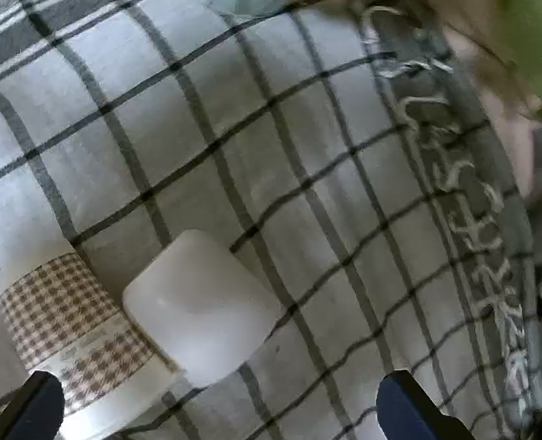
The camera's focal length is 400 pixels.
| the brown-patterned paper cup seen at (77, 328) depth from viewpoint | 6.3 in |
| the brown-patterned paper cup seen at (77, 328) to the checked cloth seen at (147, 126) straight line | 5.1 in |
| viewer distance to the checked cloth seen at (147, 126) | 9.3 in |
| range to the white cup seen at (201, 308) | 7.2 in |
| the surface at (378, 224) distance from viewpoint | 11.7 in |
| depth at the surface at (115, 89) | 9.0 in |
